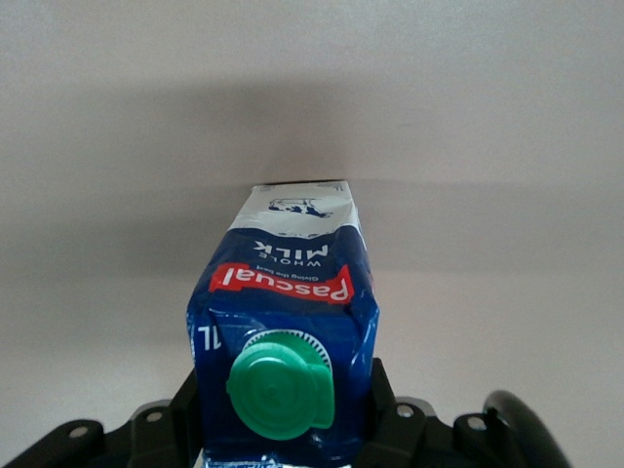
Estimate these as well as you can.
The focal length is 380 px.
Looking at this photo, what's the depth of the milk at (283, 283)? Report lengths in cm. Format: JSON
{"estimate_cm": 14.2}
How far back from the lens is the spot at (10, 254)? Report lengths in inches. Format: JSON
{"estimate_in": 13.2}
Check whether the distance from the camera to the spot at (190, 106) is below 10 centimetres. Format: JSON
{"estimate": false}
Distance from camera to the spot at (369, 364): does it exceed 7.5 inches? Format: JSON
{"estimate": false}
